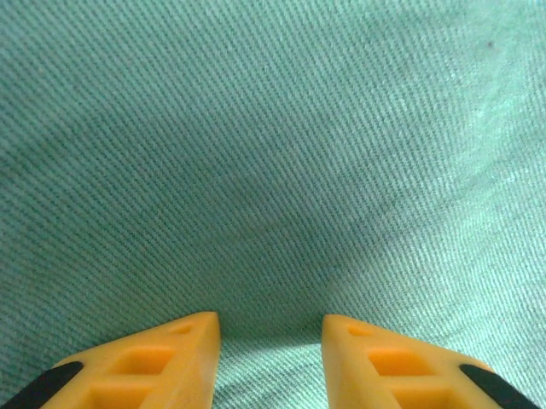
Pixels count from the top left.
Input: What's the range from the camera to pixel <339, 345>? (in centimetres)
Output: It's 7.4 centimetres away.
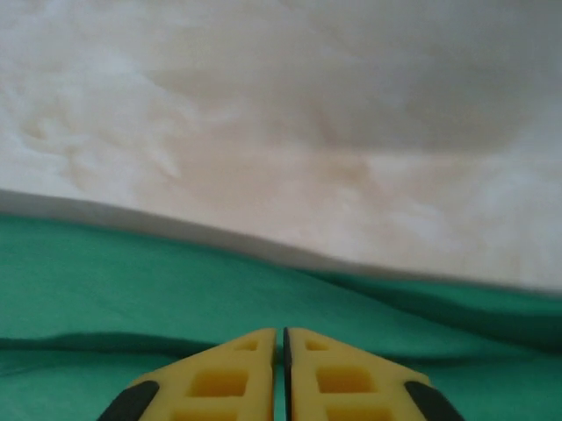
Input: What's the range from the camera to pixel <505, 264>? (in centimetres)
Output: It's 14.8 centimetres away.
